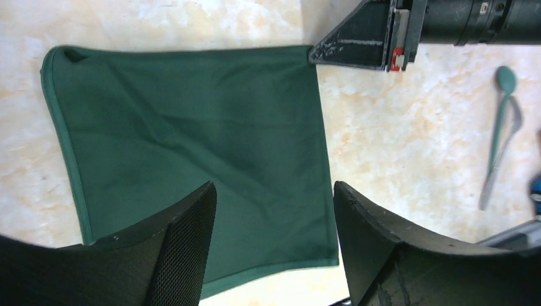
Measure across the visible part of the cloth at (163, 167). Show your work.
Real size: about 25.2 cm
Opposite edges: (69, 179), (326, 149)
Apparent size = sqrt((326 - 69)^2 + (179 - 149)^2) = 259 px
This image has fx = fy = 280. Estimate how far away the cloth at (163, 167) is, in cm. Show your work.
Depth = focal length * real size / apparent size = 280 * 25.2 / 259 = 27.2 cm
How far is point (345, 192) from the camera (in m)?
0.127
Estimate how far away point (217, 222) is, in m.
0.281
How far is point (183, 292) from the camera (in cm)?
9.6
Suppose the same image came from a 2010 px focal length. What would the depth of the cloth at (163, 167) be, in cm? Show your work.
Depth = focal length * real size / apparent size = 2010 * 25.2 / 259 = 195.6 cm
